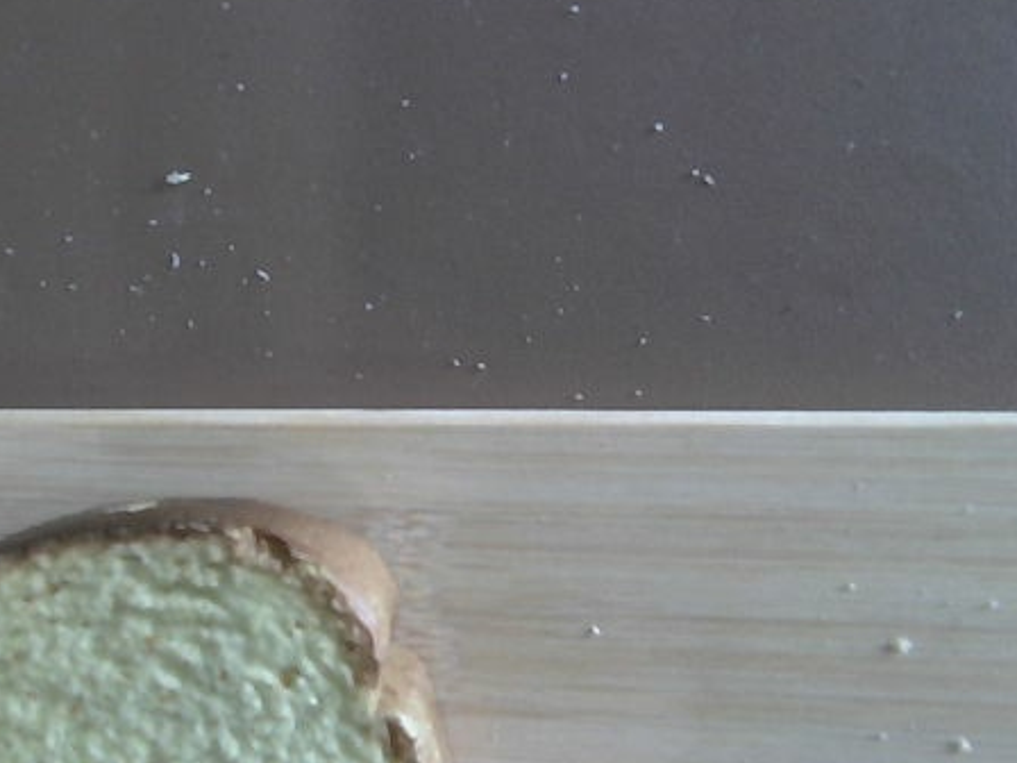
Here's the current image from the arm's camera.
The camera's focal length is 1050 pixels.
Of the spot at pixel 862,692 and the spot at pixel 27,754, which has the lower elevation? spot at pixel 862,692
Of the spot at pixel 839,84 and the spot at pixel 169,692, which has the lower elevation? spot at pixel 839,84
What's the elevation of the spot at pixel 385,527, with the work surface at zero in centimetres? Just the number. 1.7
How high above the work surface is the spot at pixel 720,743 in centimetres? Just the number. 1.8
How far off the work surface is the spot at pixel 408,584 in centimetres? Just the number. 1.8
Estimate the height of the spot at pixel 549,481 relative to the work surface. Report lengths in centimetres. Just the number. 1.7
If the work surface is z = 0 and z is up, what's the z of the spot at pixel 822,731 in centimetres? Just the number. 1.8
